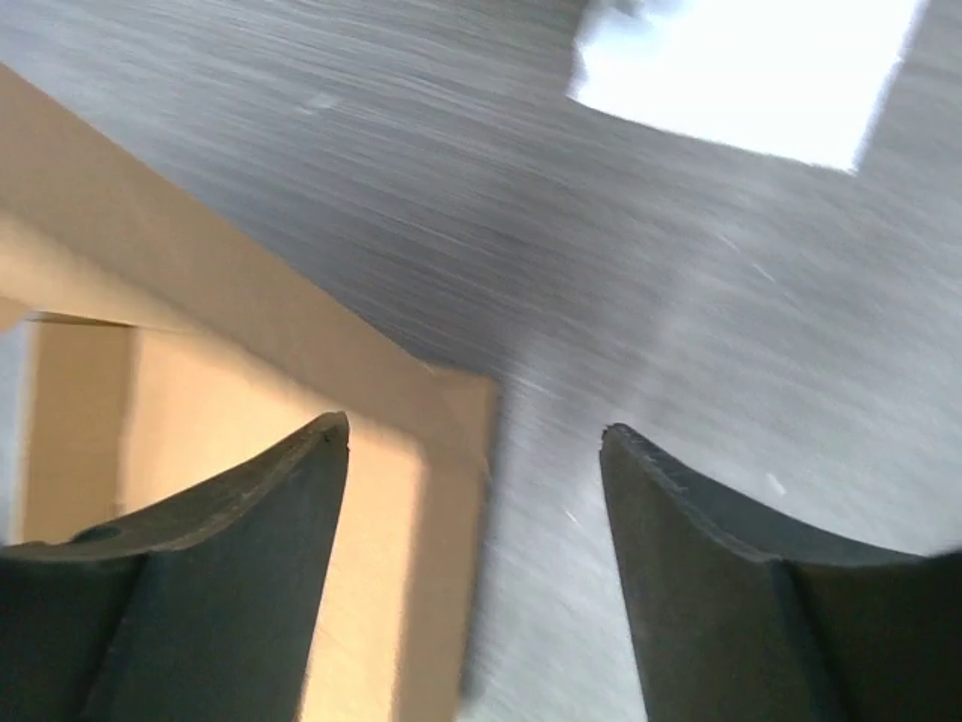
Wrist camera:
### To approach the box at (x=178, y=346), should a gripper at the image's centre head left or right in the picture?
Left.

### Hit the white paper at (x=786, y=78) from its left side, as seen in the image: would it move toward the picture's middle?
No.

